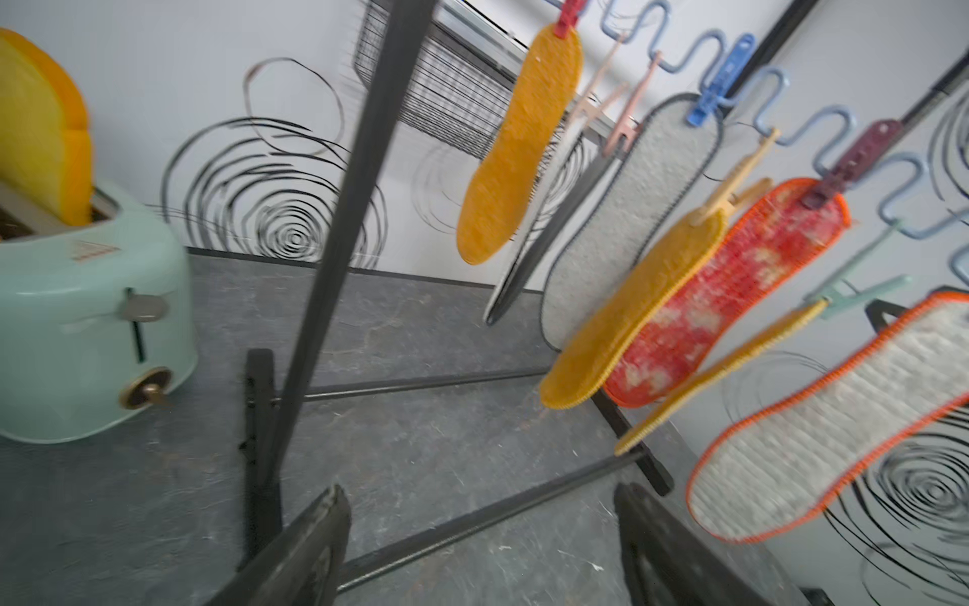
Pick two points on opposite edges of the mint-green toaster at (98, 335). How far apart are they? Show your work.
Real size ≈ 19.1 cm
Opposite edges: (98, 185), (98, 431)
Apparent size = 431 - 185 = 246 px
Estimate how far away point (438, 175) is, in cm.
63.0
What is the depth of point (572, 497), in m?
0.490
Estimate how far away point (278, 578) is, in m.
0.063
